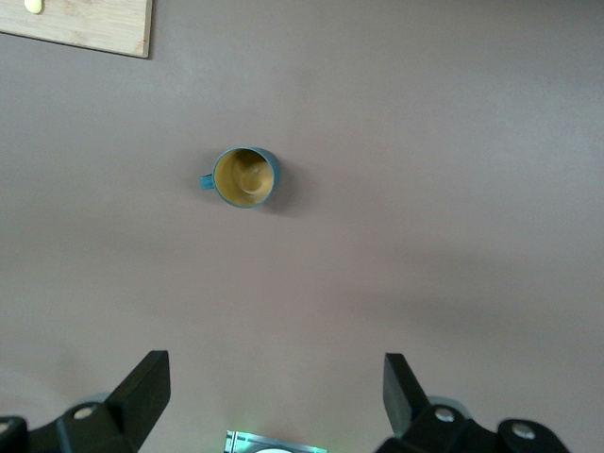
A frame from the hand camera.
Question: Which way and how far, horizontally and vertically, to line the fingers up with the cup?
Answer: The move is 75 millimetres to the left and 96 millimetres up.

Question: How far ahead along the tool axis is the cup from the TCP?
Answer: 419 millimetres more.

